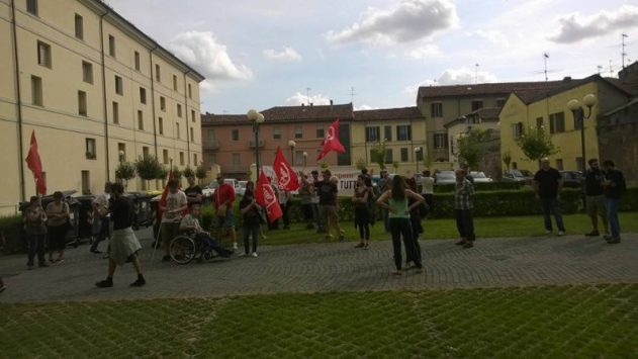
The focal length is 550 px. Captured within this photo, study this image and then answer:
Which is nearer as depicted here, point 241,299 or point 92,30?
point 241,299

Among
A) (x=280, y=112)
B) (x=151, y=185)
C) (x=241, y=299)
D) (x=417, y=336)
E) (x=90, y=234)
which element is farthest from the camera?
(x=280, y=112)

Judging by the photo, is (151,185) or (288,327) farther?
(151,185)

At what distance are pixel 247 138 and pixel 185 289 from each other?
66399mm

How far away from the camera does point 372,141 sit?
7169 centimetres

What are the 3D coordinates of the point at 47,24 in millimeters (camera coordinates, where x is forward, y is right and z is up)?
(31625, -15767, 8968)

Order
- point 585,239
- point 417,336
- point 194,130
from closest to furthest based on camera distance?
1. point 417,336
2. point 585,239
3. point 194,130

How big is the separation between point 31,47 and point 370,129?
47.5m

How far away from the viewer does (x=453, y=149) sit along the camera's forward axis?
65.1 meters

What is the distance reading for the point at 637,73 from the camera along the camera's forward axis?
1831 inches

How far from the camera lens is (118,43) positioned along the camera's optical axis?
42.2 m

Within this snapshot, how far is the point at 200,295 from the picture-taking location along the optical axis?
784cm

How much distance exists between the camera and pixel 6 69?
27.8m

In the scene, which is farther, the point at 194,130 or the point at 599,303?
the point at 194,130

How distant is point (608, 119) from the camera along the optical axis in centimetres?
3475

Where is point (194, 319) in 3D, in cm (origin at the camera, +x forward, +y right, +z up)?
(660, -150, -169)

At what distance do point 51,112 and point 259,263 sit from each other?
26485 millimetres

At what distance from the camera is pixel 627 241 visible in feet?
37.2

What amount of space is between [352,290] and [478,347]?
275 centimetres

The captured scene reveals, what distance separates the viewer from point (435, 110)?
71688mm

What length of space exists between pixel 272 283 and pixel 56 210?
6683 millimetres

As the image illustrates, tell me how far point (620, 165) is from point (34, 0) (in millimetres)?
35918

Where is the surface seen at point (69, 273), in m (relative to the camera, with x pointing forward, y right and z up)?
(10.70, -4.90, -1.84)
